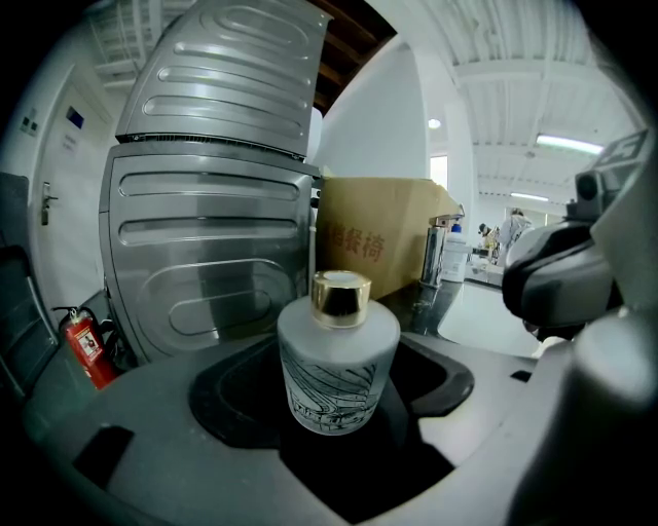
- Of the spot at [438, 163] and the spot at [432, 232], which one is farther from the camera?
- The spot at [438, 163], it's more distant.
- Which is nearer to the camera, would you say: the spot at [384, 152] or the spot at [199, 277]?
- The spot at [199, 277] is closest.
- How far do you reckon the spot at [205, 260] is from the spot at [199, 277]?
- It comes to 4.0 centimetres.
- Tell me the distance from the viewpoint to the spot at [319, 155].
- I'd say 148.1 centimetres.
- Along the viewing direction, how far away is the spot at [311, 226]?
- It's roughly 44.9 centimetres from the lens.
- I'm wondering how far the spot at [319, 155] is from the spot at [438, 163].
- ~530.8 centimetres
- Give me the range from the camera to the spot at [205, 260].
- About 27.4 centimetres.
